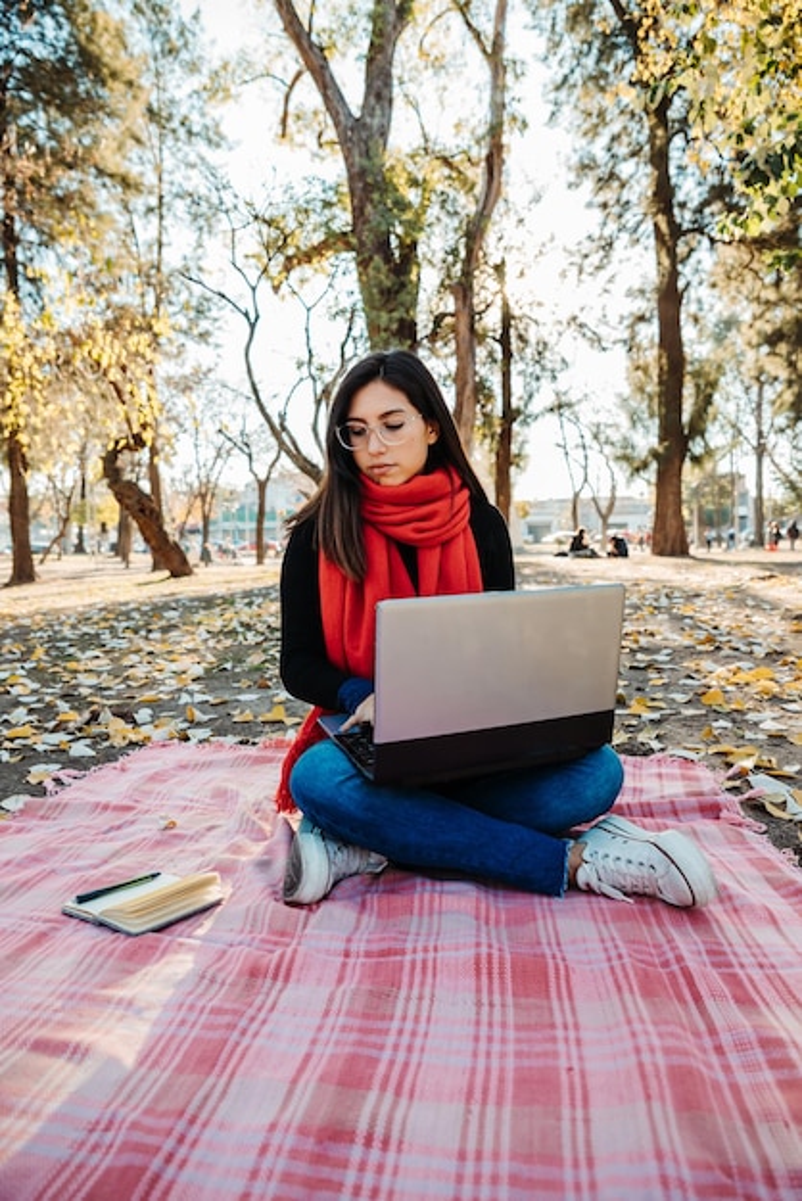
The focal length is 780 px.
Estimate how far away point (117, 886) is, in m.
1.979
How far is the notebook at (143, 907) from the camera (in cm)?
192.1
